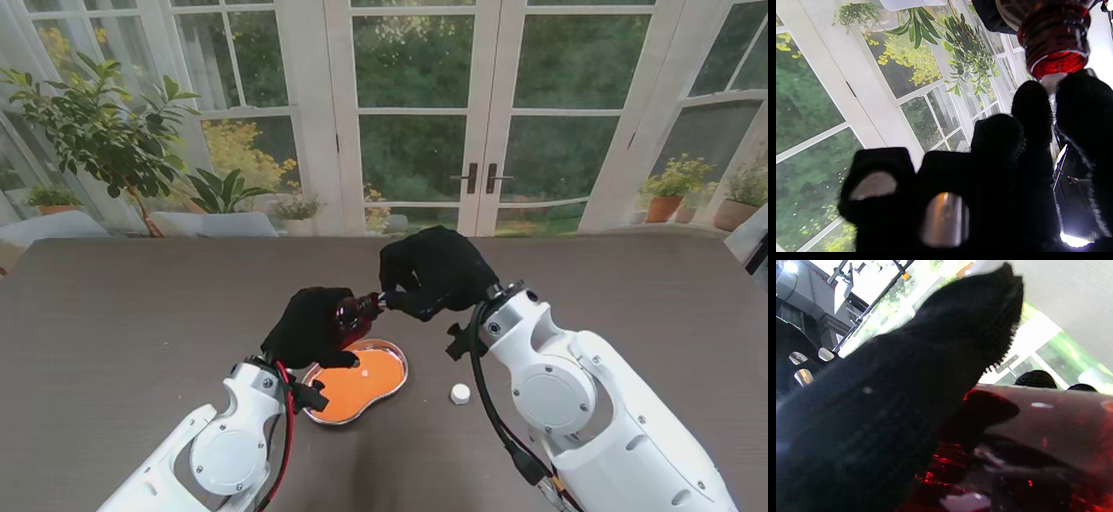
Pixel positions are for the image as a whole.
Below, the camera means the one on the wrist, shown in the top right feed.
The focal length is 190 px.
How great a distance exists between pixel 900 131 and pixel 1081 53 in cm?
50.9

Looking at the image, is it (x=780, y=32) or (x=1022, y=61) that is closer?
(x=780, y=32)

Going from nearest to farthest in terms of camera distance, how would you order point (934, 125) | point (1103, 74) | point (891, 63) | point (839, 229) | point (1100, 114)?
point (1100, 114)
point (839, 229)
point (891, 63)
point (934, 125)
point (1103, 74)

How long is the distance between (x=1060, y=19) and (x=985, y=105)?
755 millimetres

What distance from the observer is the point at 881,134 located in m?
0.52

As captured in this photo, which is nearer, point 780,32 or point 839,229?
point 780,32

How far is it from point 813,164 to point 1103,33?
2.90m

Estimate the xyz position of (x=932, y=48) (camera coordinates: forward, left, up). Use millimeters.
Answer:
(632, 36, 252)

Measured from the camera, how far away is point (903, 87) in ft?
1.82

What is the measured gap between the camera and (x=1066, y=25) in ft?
0.24

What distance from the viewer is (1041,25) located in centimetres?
7.8

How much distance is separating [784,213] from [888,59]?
39.7cm

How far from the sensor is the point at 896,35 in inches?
21.48

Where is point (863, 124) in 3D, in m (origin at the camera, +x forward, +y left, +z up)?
(0.487, 0.191, 0.004)

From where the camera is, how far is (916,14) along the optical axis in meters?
0.59

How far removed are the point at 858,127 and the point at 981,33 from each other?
27.88 inches

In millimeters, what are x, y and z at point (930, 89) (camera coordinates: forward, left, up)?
(615, 41, 116)

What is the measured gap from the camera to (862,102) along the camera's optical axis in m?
0.49

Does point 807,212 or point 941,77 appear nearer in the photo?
point 807,212

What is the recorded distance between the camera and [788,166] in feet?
1.32

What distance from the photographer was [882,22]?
52.2 centimetres

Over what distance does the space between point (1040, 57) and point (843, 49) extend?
490 mm

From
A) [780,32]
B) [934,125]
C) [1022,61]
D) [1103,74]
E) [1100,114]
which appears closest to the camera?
[1100,114]
